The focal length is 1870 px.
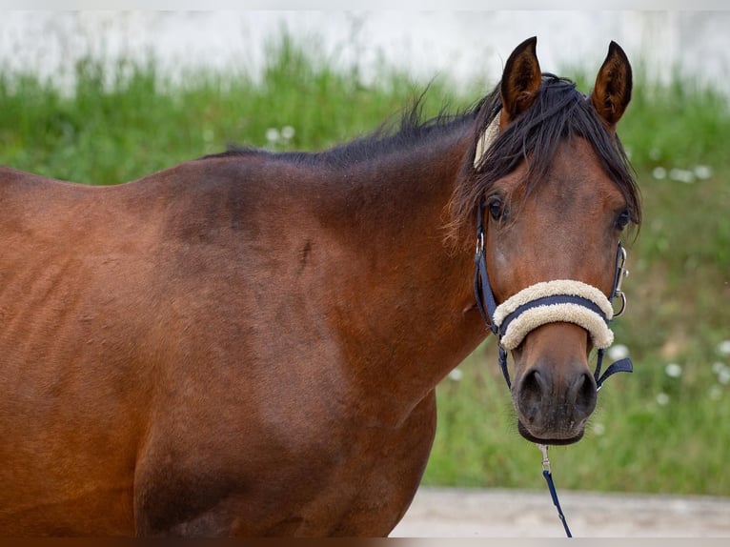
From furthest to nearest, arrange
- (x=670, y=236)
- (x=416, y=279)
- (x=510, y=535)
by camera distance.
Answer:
(x=670, y=236) > (x=510, y=535) > (x=416, y=279)

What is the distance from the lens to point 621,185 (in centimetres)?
511

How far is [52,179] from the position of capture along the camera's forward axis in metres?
6.88

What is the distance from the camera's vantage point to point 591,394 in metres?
4.75

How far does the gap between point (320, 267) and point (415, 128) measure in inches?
25.5

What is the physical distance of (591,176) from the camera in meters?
5.07

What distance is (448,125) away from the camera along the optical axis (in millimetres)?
6082

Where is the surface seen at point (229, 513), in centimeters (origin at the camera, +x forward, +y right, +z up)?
(548, -40, -70)

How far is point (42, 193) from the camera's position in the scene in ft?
21.7

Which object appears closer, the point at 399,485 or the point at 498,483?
the point at 399,485

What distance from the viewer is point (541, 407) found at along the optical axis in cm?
477

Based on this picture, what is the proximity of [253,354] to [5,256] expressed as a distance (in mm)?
1212

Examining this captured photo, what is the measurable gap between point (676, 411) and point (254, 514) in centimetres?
910

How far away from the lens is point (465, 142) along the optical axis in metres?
5.81

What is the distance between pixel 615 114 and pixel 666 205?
448 inches

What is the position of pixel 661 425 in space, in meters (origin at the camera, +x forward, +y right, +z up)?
(13.85, 2.20, -1.13)

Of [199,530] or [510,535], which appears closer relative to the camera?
[199,530]

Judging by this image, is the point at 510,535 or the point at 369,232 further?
the point at 510,535

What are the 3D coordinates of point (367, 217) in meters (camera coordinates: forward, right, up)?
(5.98, 0.01, 0.18)

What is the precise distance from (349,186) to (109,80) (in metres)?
11.7

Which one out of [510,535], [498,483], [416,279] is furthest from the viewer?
[498,483]

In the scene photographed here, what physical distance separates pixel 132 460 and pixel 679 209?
1144 cm

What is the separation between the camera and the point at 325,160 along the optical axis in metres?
6.34
